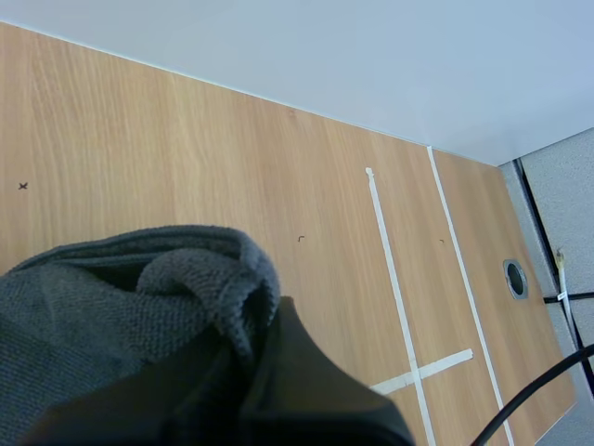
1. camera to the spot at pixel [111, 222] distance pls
0.245 meters
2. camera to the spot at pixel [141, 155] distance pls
0.273 meters
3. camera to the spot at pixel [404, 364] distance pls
0.384 meters
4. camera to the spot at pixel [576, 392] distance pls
0.639 meters
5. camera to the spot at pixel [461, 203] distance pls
0.583 meters
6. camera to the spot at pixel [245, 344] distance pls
0.090 meters
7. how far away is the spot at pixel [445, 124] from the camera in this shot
0.499 meters
